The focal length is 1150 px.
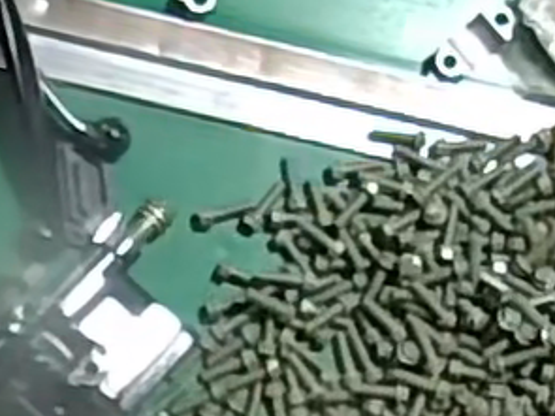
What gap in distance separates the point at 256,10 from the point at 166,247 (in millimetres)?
115

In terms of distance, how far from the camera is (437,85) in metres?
0.52

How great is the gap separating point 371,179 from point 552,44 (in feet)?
0.33

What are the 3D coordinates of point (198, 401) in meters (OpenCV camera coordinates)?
(-0.034, 0.085, 0.504)

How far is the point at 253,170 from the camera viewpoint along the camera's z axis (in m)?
0.52

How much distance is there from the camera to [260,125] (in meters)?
0.52

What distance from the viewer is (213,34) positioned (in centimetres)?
51.6

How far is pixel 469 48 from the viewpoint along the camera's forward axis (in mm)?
525

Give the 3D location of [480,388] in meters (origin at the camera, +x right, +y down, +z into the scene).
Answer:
(0.088, 0.078, 0.492)

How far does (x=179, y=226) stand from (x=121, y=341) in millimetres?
63

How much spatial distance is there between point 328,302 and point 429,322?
1.82 inches

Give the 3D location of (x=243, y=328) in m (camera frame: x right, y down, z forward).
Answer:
(-0.015, 0.053, 0.509)

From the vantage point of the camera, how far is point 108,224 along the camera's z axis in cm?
50.7

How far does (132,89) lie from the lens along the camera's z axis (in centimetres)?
51.6

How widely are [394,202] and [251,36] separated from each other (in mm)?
97

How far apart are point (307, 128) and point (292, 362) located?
0.10 meters

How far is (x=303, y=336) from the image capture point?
0.51m

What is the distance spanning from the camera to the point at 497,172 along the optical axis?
514mm
